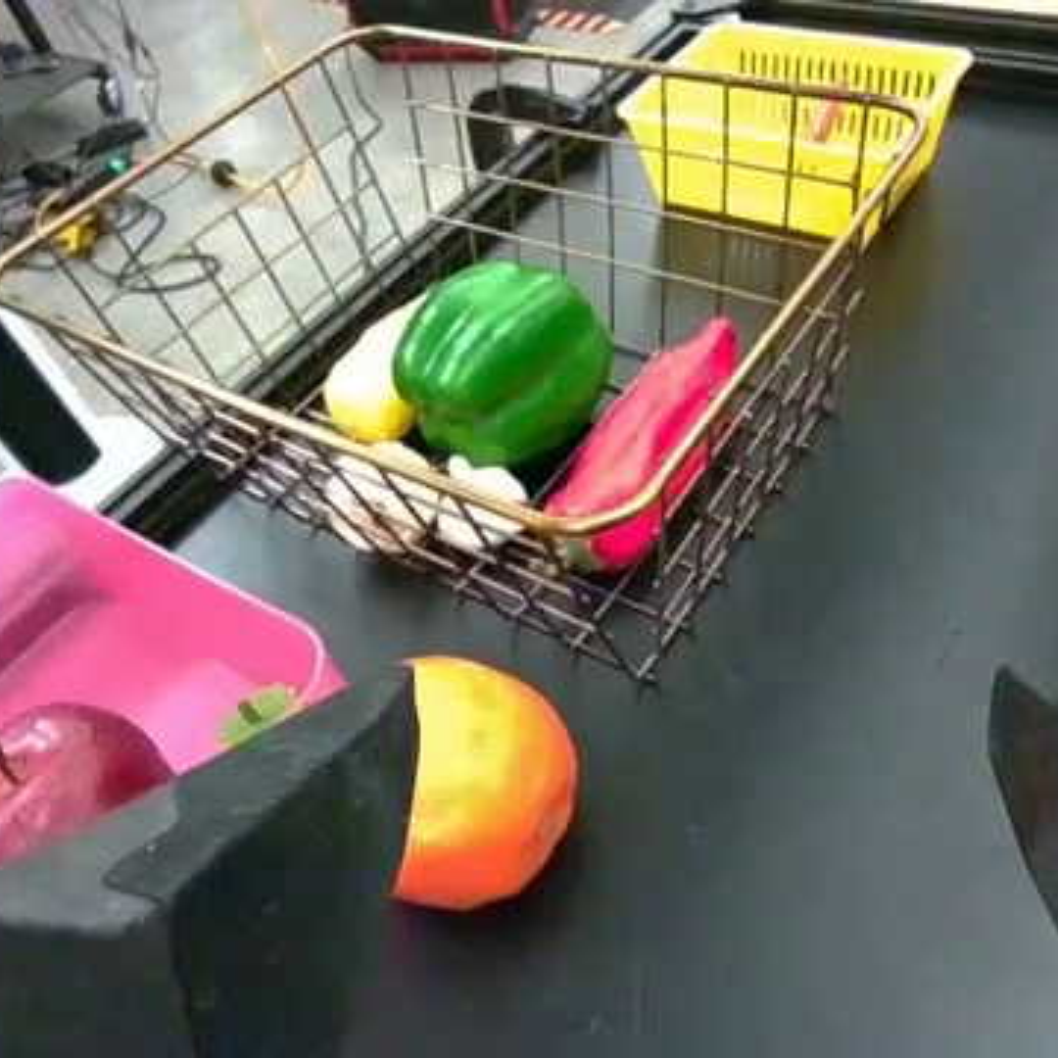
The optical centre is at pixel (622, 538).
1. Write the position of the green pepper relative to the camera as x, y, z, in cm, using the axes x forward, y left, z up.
(36.8, 4.5, 7.3)
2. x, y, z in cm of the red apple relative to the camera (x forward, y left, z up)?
(26.4, 15.5, -6.3)
